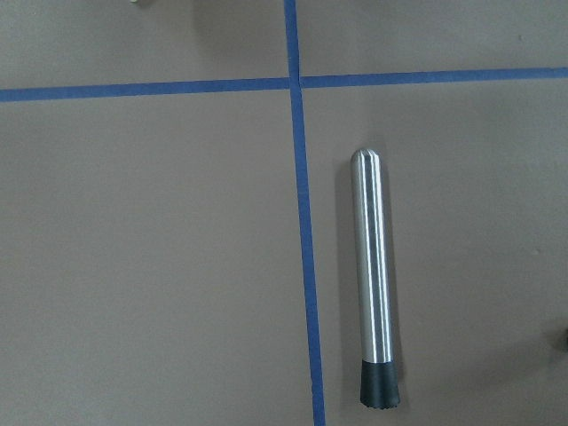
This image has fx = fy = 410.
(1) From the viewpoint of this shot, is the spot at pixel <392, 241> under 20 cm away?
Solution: No.
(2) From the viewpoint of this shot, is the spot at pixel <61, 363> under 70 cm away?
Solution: Yes.
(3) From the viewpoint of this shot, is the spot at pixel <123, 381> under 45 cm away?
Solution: Yes.
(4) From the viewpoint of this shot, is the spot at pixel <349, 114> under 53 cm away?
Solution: Yes.
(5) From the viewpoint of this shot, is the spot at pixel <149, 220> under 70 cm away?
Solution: Yes.
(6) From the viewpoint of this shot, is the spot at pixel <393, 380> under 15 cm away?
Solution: No.
